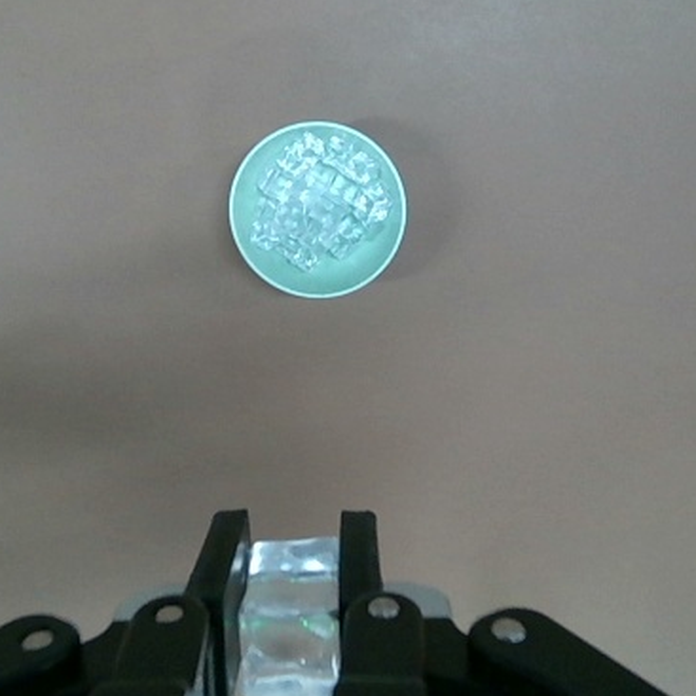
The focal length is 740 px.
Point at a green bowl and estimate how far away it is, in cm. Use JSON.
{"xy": [317, 211], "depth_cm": 57.6}
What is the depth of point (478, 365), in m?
0.628
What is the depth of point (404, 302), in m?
0.619
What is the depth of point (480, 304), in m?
0.616
